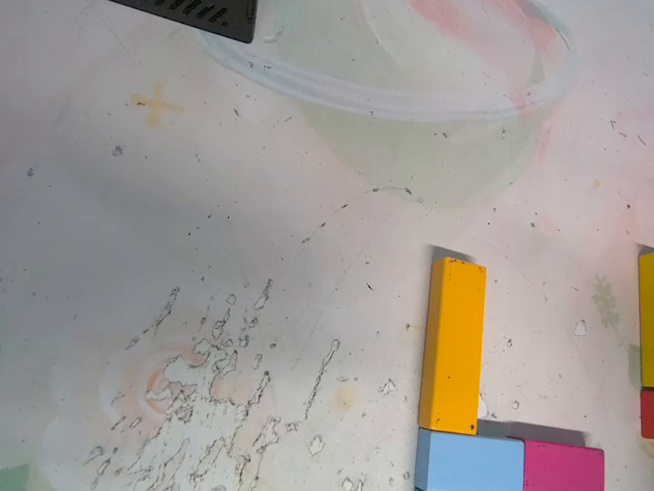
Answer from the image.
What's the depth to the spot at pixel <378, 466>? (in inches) About 8.3 in
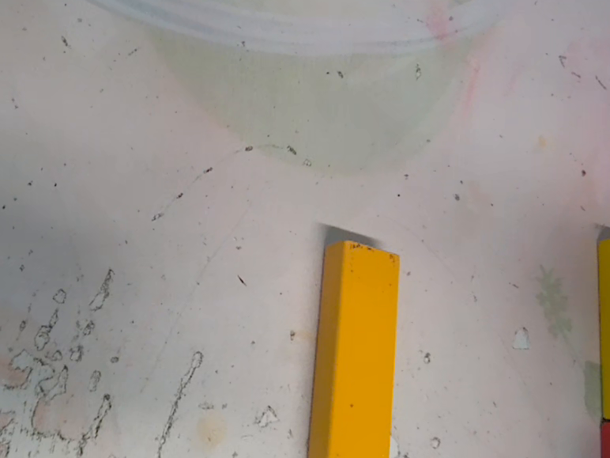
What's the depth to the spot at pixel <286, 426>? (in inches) About 8.5 in
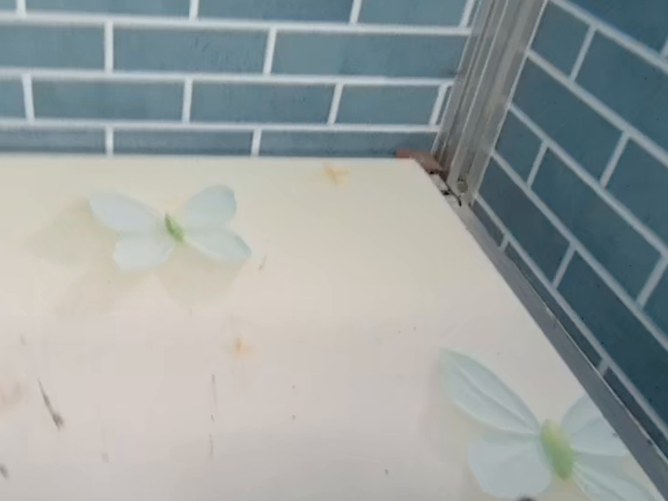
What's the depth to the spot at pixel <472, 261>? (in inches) About 17.8 in
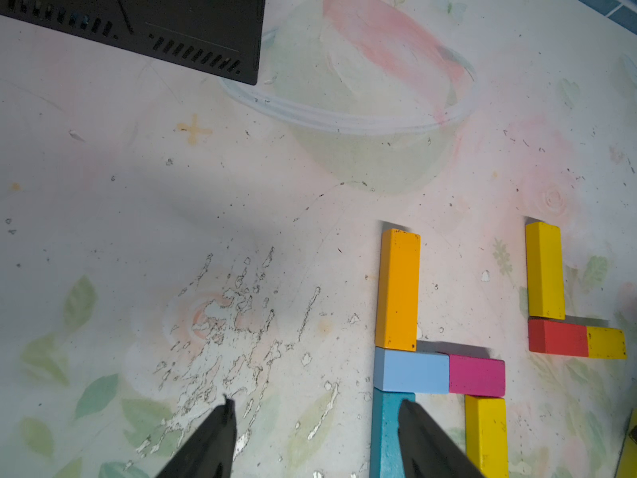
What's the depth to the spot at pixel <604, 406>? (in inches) About 10.8 in
